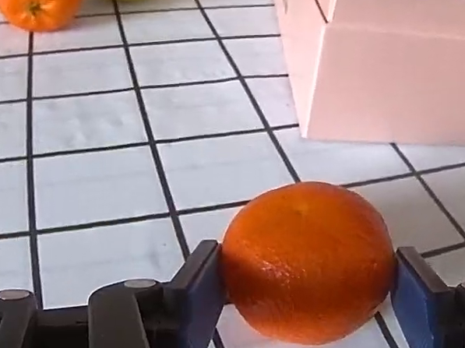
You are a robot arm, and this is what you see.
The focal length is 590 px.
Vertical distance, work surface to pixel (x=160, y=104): 0.000 m
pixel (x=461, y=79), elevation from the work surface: 0.033 m
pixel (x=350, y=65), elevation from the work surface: 0.036 m
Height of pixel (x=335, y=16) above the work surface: 0.055 m
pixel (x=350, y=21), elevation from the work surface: 0.053 m
